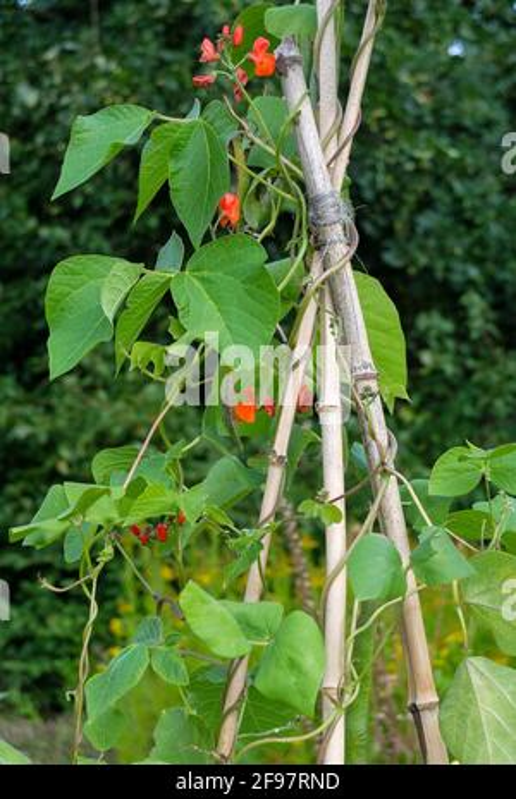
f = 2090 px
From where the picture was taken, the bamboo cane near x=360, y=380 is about 1.8 m away.
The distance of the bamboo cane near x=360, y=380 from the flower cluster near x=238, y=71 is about 0.3 m.
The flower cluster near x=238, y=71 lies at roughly 2.0 m from the camera.
